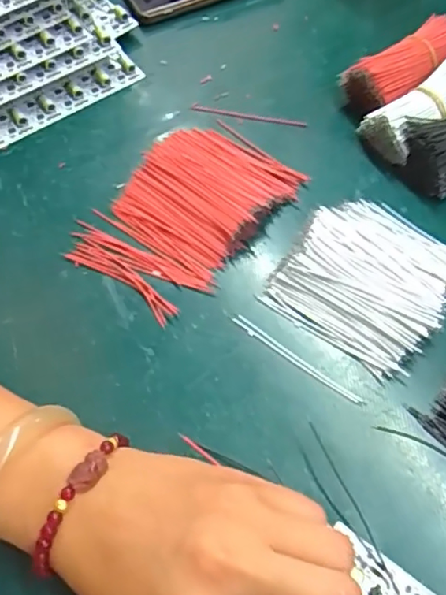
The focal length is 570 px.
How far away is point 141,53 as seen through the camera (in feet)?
1.45

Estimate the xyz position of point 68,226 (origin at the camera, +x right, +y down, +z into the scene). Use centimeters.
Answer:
(-9.8, -4.5, 36.5)

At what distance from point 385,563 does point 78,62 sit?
0.38 metres

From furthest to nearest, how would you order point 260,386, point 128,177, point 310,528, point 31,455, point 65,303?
point 128,177 > point 65,303 > point 260,386 > point 31,455 > point 310,528

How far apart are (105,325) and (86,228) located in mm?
70

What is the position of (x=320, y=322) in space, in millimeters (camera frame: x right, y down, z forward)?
(54, 14, 316)

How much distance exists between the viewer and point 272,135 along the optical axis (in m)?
0.39

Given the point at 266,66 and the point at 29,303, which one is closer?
the point at 29,303

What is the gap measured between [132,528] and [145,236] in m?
0.19

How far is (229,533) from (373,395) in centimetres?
12.4

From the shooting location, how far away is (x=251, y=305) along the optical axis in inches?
12.95

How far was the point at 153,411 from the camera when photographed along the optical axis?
0.30 m

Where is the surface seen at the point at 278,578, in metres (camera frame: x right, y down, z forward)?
(0.019, 0.097, 0.201)

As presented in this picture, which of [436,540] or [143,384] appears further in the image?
[143,384]

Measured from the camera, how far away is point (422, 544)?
0.866ft

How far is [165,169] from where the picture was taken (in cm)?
35.9

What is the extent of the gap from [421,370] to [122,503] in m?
0.17

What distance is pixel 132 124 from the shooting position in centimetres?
40.7

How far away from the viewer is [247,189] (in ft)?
1.16

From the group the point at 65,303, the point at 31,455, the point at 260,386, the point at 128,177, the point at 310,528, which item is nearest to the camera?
the point at 310,528

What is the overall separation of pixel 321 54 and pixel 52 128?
20.6cm

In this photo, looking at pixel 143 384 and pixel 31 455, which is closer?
pixel 31 455

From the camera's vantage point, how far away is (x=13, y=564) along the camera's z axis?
26.9cm
